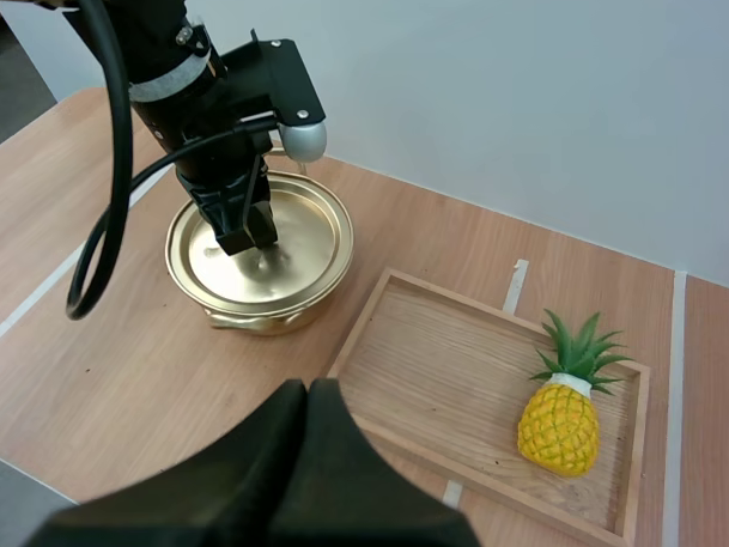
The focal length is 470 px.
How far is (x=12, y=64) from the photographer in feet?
6.46

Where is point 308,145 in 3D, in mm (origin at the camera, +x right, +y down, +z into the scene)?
(-33, -75, 274)

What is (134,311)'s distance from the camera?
1.514 feet

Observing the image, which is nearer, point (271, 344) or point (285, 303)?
point (285, 303)

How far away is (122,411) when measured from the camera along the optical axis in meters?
0.40

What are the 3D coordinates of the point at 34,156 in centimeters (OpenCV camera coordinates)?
(-42.3, -15.0, 58.8)

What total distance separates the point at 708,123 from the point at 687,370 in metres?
0.23

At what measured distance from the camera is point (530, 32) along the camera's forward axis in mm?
387

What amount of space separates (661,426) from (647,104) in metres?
0.28

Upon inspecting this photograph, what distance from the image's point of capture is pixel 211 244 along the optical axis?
427 mm

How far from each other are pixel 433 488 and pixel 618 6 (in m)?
0.40

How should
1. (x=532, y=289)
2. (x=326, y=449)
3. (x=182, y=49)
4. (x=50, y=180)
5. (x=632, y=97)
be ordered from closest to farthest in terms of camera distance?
(x=326, y=449) → (x=182, y=49) → (x=632, y=97) → (x=532, y=289) → (x=50, y=180)

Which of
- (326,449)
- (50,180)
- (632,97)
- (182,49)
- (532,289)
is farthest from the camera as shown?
(50,180)

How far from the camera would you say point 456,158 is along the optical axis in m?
0.52

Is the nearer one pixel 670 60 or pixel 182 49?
pixel 182 49

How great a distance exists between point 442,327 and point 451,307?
0.082 ft

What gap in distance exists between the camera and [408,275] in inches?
18.47

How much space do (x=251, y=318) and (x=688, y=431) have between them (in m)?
0.39

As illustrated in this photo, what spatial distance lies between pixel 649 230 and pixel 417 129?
270 mm

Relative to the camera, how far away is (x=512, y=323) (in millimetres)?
445

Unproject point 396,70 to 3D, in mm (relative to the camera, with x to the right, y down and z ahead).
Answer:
(32, -205, 467)

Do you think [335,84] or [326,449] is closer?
[326,449]

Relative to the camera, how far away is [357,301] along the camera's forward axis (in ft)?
1.57
